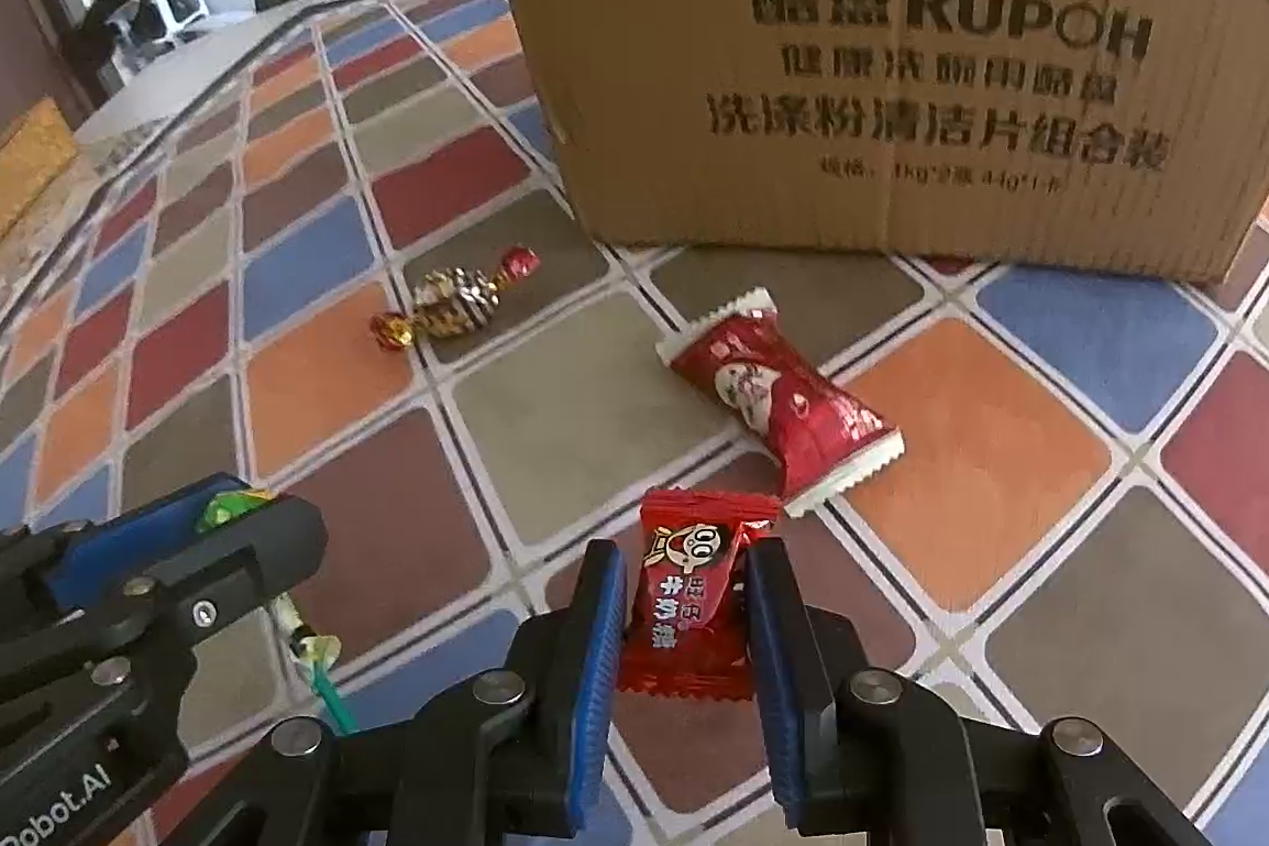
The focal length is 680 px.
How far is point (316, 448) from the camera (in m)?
0.201
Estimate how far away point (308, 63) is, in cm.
47.1
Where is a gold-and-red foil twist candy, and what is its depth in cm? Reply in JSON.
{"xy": [453, 307], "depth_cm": 21.0}
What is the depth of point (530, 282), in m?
0.233
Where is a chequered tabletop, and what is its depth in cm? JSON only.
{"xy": [1060, 456], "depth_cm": 16.0}
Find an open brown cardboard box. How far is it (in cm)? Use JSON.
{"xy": [895, 57], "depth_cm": 15.3}
